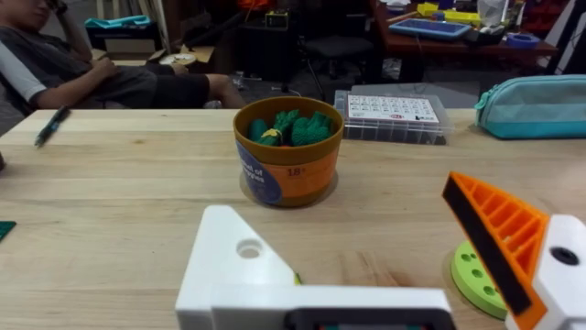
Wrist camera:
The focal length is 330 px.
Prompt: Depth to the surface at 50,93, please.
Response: 1.333 m

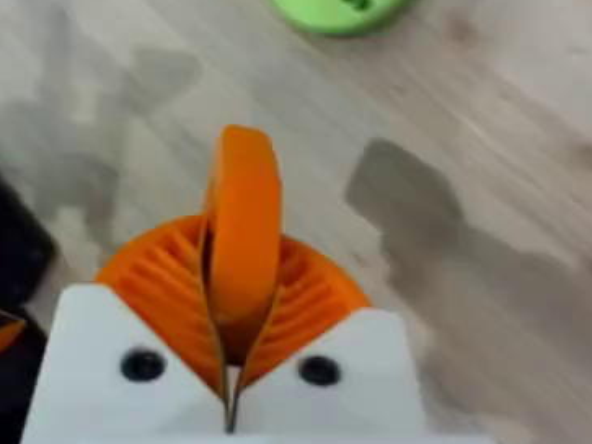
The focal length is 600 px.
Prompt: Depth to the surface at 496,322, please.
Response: 0.321 m

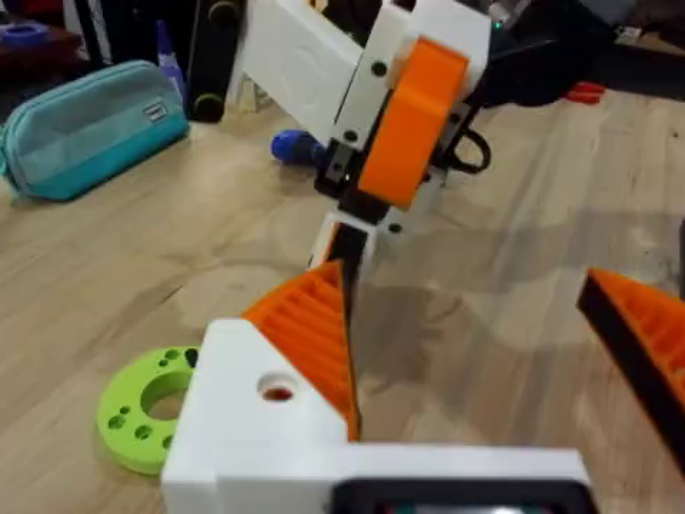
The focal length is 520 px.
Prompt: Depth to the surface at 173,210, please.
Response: 0.542 m

